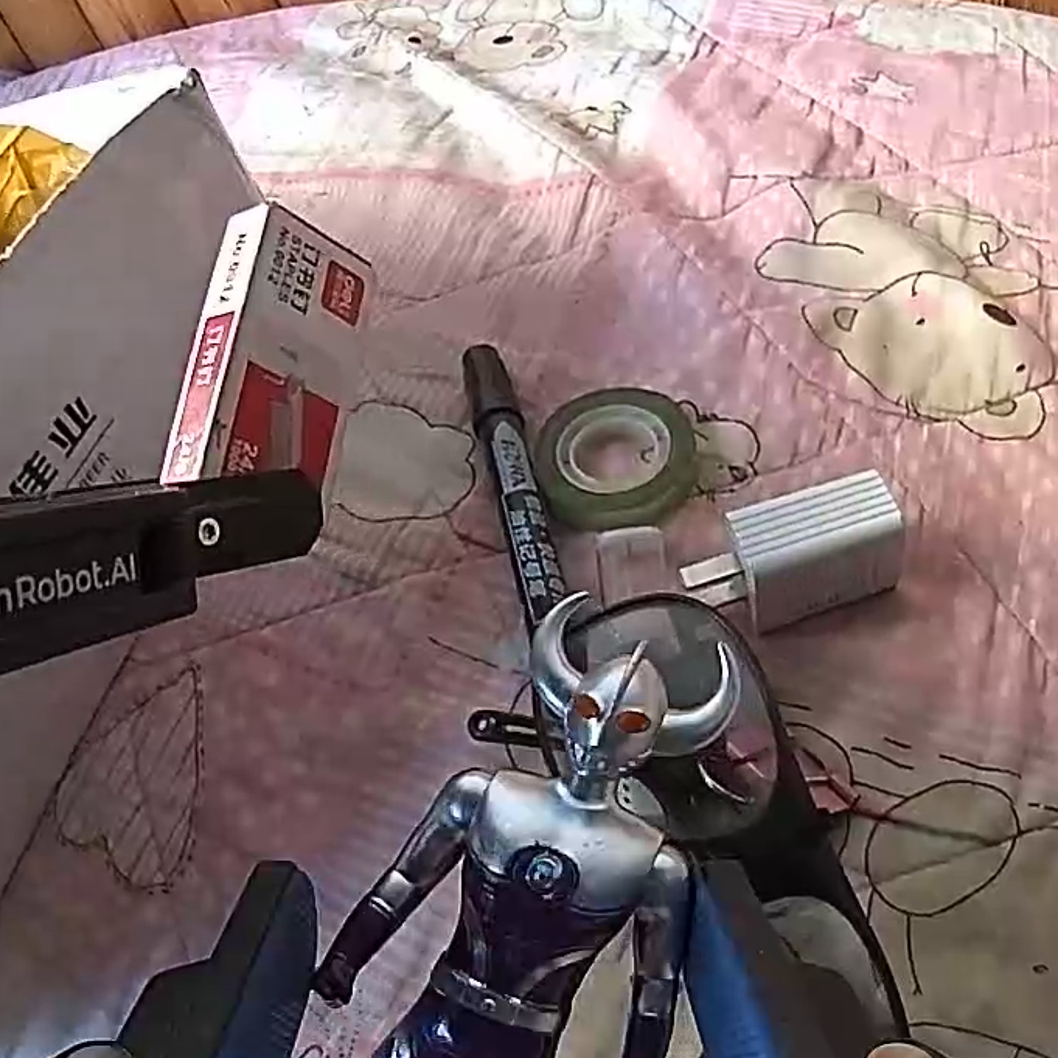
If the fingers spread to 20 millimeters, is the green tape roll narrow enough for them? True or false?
False

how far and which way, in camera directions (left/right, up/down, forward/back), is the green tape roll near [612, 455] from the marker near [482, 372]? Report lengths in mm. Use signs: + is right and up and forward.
+38, -32, -24

